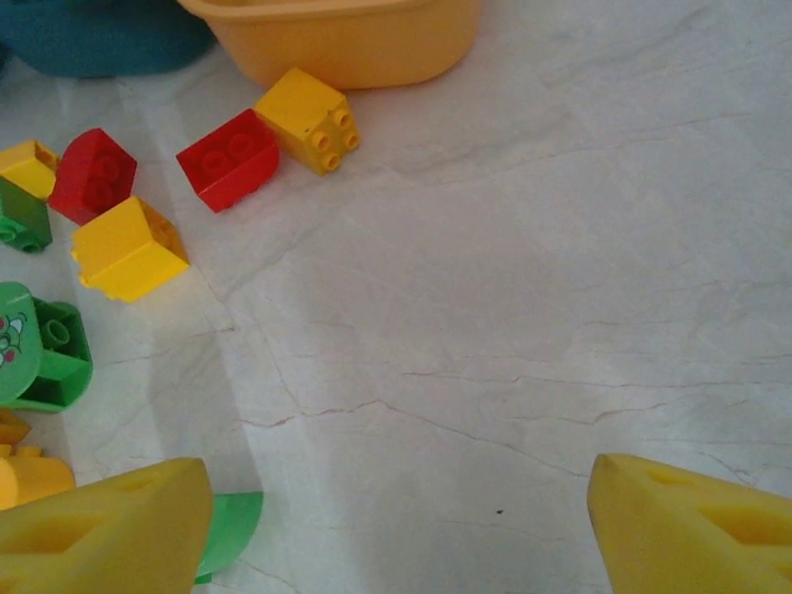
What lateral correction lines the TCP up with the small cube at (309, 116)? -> 4.1 cm to the left
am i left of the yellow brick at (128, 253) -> no
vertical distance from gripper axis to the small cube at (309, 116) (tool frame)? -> 4.8 cm up
